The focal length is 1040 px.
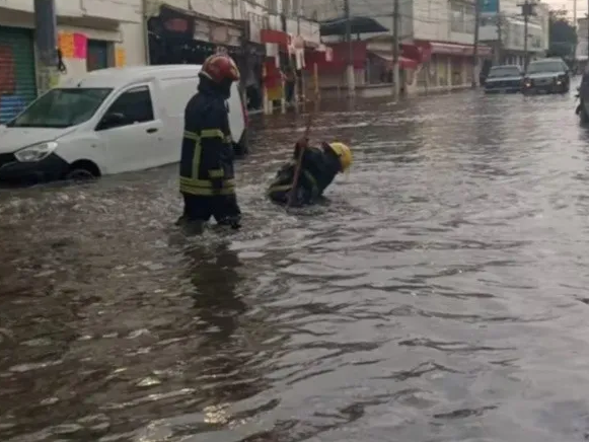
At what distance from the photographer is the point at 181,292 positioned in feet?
23.8

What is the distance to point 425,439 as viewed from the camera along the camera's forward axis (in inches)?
169

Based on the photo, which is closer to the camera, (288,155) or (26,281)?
(26,281)

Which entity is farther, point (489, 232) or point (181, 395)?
point (489, 232)

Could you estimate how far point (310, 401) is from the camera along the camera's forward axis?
4826mm

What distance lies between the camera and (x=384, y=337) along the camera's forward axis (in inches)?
232

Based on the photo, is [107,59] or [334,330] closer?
[334,330]

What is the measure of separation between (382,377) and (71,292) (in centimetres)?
300

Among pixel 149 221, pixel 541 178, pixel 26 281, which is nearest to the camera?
pixel 26 281

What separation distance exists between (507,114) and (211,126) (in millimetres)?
21764

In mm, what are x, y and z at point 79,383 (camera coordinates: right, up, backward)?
(-1071, -811, -5208)

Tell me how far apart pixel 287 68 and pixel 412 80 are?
2839 cm

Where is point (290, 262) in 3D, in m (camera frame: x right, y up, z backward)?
(-0.03, -0.32, -8.17)

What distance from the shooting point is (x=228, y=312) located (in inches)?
261

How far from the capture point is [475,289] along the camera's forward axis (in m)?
6.96

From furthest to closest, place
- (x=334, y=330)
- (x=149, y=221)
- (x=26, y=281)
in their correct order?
(x=149, y=221) > (x=26, y=281) > (x=334, y=330)

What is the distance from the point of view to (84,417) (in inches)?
185

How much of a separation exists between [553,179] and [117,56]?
15.5m

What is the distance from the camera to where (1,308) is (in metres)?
6.95

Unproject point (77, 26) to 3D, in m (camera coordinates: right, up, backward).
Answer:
(-4.91, 4.39, -23.63)

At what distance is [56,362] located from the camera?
5604 millimetres

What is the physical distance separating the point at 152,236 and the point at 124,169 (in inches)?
194

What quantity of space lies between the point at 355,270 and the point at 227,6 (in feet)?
93.1
